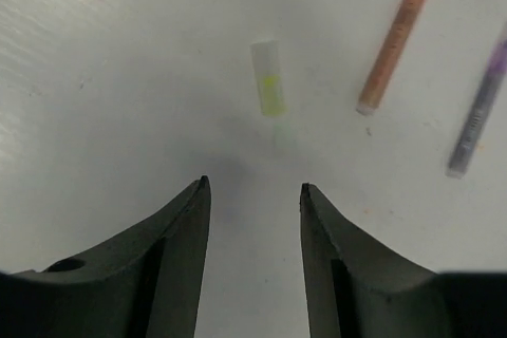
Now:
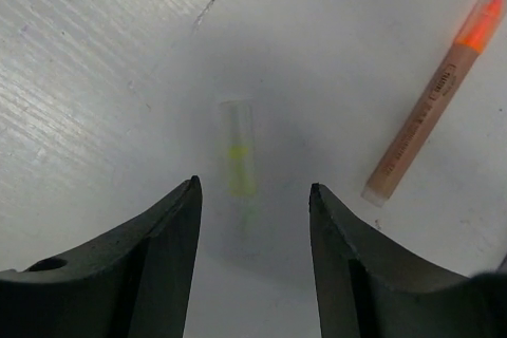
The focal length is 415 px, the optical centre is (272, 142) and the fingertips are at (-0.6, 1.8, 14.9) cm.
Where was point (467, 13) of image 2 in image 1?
out of view
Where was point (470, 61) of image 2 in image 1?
out of view
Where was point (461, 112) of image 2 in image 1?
[418, 38]
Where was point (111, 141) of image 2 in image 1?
[172, 81]
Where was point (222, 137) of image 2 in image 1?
[255, 71]
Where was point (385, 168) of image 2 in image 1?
[371, 85]
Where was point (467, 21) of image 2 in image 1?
out of view
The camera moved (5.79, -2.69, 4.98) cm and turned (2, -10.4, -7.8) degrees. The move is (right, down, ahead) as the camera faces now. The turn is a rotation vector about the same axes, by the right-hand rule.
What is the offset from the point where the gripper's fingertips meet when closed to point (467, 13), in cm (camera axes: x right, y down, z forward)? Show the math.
Same point in image 1: out of view, so can't triangulate
Estimated depth: about 18.4 cm
Right of the camera: about 8.8 cm
Down from the camera: about -5.8 cm
From the fingertips = (right, down, depth) - fingertips = (8.8, -5.8, 18.4) - (-0.6, 1.8, 14.9) = (9.4, -7.6, 3.5) cm
Between the fingers? no
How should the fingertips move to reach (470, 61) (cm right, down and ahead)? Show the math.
Same point in image 1: out of view, so can't triangulate
Estimated depth: about 18.3 cm
Right of the camera = (x - centre x) * depth / focal length = (470 - 272) * 18.3 / 415 = 8.7 cm
Down from the camera = (y - centre y) * depth / focal length = (61 - 142) * 18.3 / 415 = -3.6 cm
From the fingertips = (right, down, depth) - fingertips = (8.7, -3.6, 18.3) - (-0.6, 1.8, 14.9) = (9.3, -5.4, 3.4) cm
Between the fingers? no
